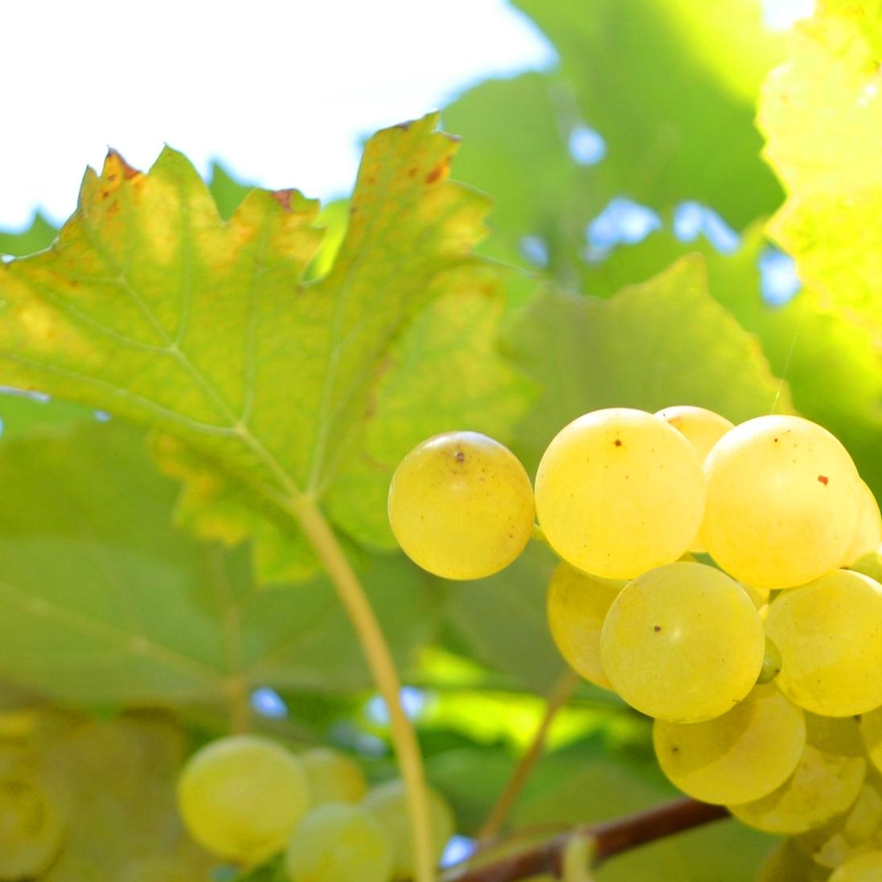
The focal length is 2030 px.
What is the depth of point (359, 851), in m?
0.238
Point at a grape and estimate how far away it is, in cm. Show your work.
Location: (780, 502)
Endpoints: (773, 587), (788, 416)
Size in pixels = √((788 − 773)² + (587 − 416)²) = 172 px
Physical size ≈ 1.5 cm
Depth = focal length × physical size / size in pixels = 2030 × 1.5 / 172 = 17.7 cm
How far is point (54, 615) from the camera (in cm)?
28.9
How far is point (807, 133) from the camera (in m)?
0.230
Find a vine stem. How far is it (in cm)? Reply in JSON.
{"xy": [402, 753], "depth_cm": 23.6}
